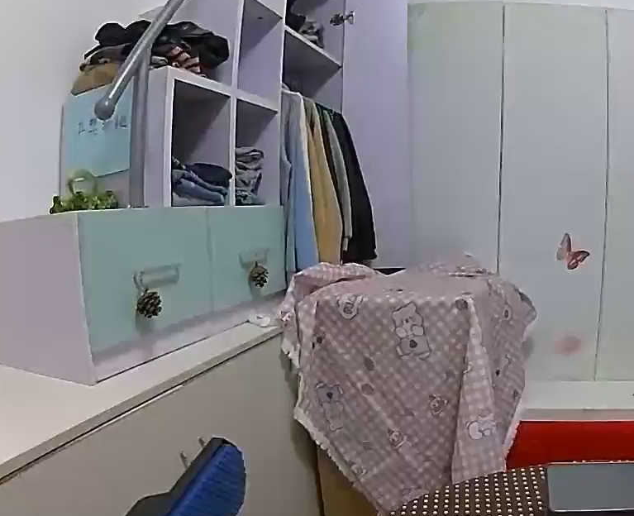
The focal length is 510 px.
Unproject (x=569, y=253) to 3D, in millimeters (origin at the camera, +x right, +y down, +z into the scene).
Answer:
(900, -26, 1680)

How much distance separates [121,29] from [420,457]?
4.177ft

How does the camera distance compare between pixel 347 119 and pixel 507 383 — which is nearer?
pixel 507 383

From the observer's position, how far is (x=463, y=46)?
176.4cm

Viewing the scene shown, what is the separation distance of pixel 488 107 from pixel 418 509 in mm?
1584

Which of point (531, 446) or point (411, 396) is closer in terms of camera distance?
point (411, 396)

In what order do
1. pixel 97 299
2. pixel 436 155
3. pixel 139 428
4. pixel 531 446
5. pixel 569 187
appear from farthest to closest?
pixel 436 155 > pixel 569 187 > pixel 531 446 > pixel 97 299 > pixel 139 428

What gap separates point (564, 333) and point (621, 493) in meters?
1.473

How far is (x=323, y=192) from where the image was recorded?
1.511 m

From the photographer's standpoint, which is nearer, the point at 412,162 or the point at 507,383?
the point at 507,383

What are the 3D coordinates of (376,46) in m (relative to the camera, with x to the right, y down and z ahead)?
(0.189, -0.797, 1.811)

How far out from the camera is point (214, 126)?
48.65 inches

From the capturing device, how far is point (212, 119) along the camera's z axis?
1.236 m

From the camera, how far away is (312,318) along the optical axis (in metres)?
1.267

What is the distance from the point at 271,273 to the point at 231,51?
585 mm

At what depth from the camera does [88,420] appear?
0.676 m

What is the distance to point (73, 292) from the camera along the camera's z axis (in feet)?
2.680

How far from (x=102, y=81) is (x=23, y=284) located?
0.478 meters

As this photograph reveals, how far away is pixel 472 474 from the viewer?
1049 mm

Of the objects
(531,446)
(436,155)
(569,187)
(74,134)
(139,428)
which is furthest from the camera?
(436,155)

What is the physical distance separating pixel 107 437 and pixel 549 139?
1.661 metres

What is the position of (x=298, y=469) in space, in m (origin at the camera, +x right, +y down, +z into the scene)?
(-0.068, 0.549, 1.273)

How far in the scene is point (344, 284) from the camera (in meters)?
1.375
